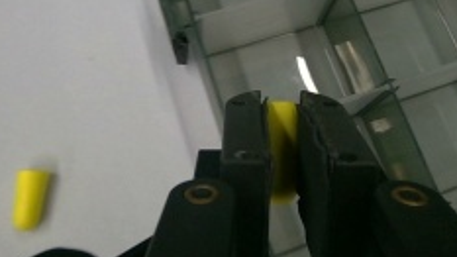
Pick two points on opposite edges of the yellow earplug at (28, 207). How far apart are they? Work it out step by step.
Actual size ≈ 2.4 cm
Edge pixels: (25, 230), (34, 170)
Size in pixels = √((34 − 25)² + (230 − 170)²) = 61 px
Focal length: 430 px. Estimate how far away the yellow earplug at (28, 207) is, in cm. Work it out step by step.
Distance from the camera = focal length × actual size ÷ size in pixels = 430 × 2.4 ÷ 61 = 16.9 cm
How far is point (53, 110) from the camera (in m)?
0.193
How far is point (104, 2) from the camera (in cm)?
20.9
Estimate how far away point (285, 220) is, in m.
0.183
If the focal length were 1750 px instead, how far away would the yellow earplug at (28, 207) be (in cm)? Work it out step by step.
Distance from the camera = focal length × actual size ÷ size in pixels = 1750 × 2.4 ÷ 61 = 68.9 cm
